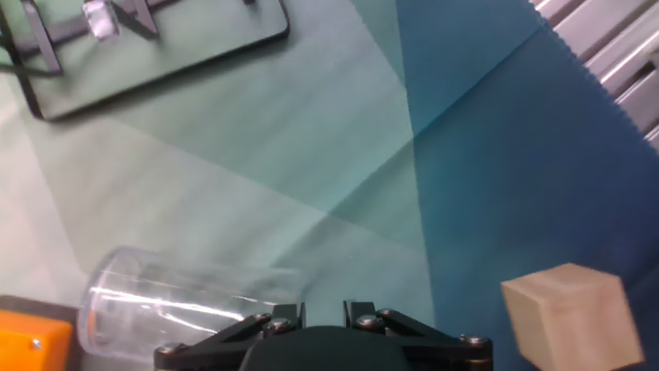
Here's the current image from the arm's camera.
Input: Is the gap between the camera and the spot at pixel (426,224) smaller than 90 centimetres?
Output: Yes
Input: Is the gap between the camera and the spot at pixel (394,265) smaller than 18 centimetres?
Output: No
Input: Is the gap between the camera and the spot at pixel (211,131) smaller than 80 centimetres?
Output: Yes
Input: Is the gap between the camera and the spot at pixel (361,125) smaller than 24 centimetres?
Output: No
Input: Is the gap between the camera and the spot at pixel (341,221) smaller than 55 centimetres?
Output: Yes
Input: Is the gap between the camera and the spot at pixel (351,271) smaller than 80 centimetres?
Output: Yes
